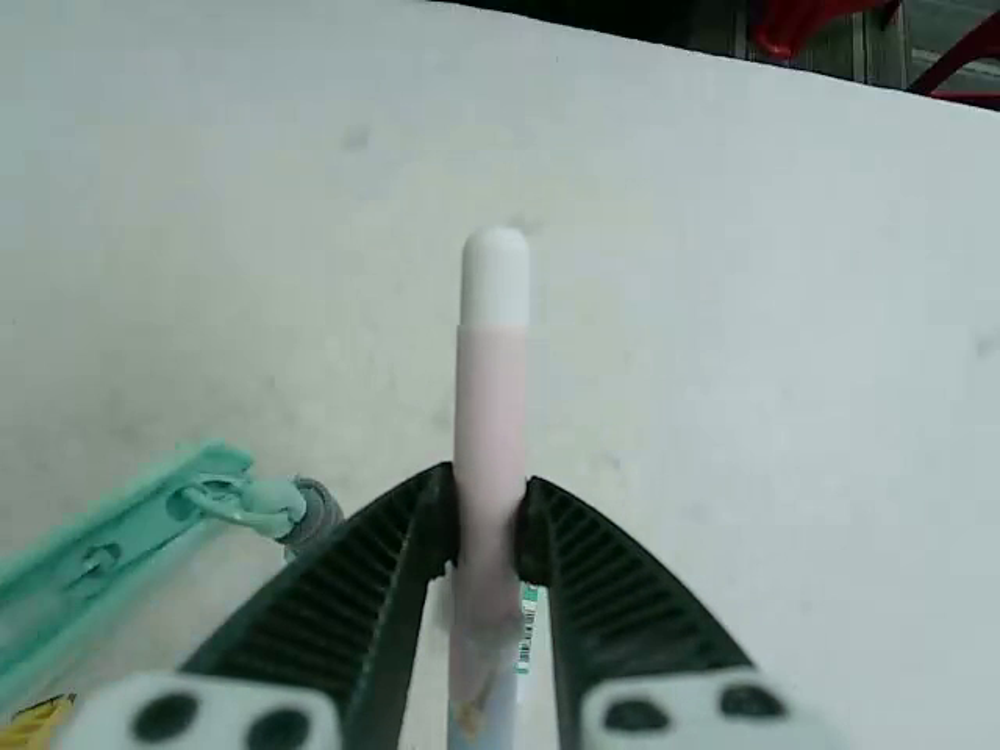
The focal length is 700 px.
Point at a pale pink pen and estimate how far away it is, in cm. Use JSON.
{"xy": [491, 371], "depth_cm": 13.0}
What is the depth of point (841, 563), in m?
0.34
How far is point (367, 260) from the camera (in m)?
0.36
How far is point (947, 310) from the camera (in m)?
0.38
